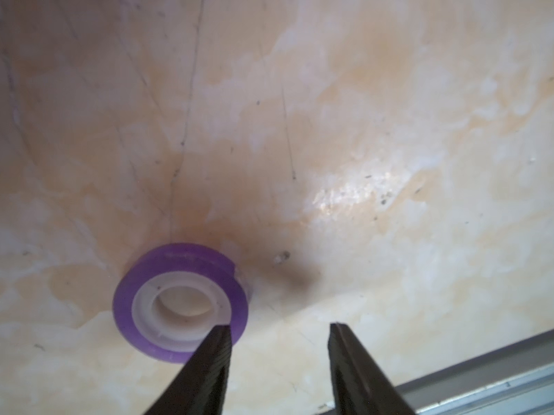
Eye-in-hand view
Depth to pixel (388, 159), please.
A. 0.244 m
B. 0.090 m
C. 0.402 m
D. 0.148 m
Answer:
B
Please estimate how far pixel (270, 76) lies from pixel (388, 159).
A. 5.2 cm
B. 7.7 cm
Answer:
A
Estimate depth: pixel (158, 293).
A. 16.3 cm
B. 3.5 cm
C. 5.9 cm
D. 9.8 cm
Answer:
D
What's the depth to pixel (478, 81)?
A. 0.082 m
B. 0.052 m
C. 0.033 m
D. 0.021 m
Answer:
A
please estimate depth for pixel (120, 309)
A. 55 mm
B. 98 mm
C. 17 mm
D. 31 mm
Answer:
B
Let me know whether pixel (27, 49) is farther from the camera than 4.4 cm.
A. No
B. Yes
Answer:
B
